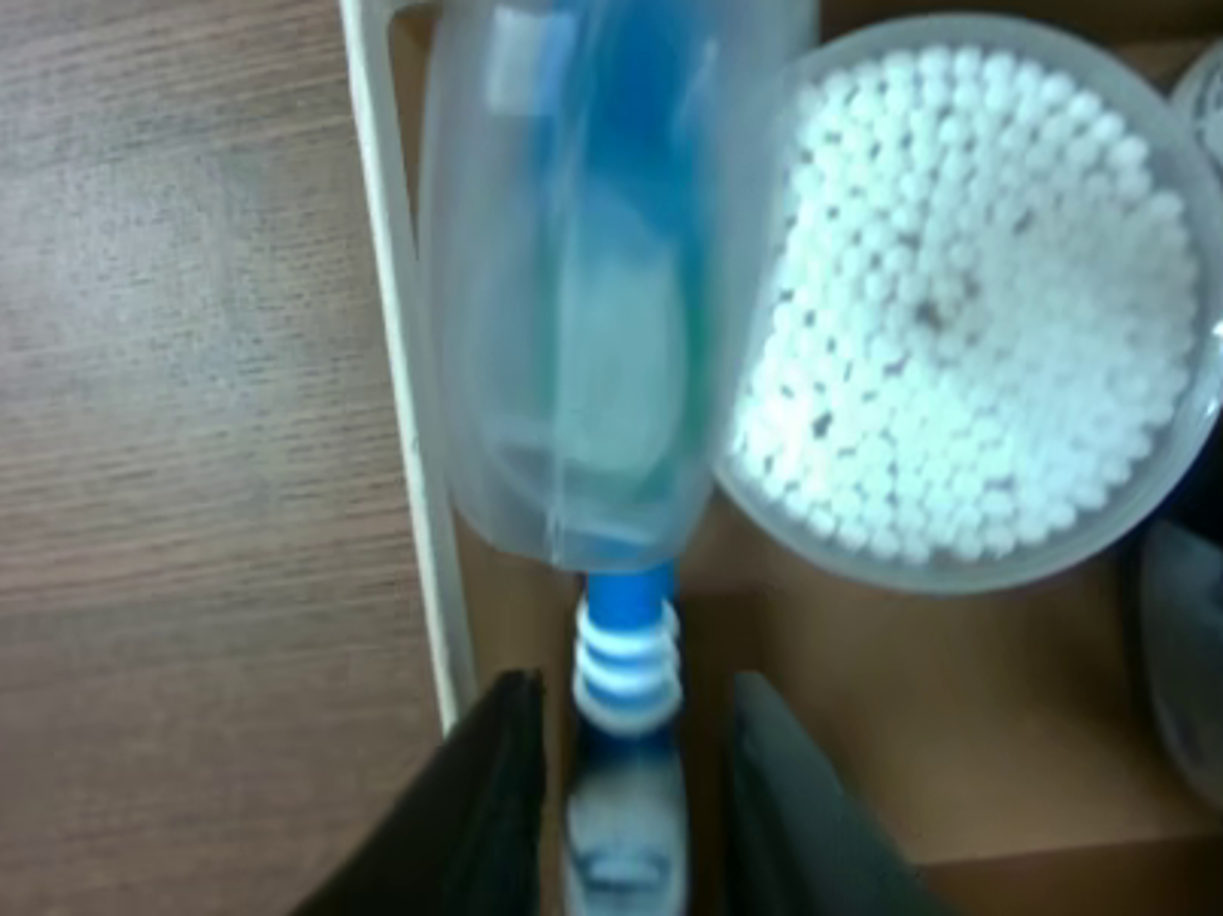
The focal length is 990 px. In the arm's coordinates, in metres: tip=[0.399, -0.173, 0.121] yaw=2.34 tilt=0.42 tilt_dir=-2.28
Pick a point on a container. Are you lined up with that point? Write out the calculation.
Container: at (1045, 47)
Spot straight below the gripper: (660, 498)
Error right in the picture ≈ 0.054 m
Error up in the picture ≈ 0.077 m
Picture right, in the arm's axes = (cos(yaw), sin(yaw)) = (cos(2.34), sin(2.34)) = (-0.696, 0.718)
Picture up, in the arm's axes = (-sin(yaw), cos(yaw)) = (-0.718, -0.696)
Move = error right × picture right + error up × picture up = 0.054 × (-0.696, 0.718) + 0.077 × (-0.718, -0.696) = (-0.093, -0.015) m
Target = tip + move = (0.399, -0.173) + (-0.093, -0.015) = (0.306, -0.188) m
Length of the move = √((-0.093)² + (-0.015)²) = 0.094 m
Lined up (within 0.02 m)? 0.094 ≥ 0.02, so no
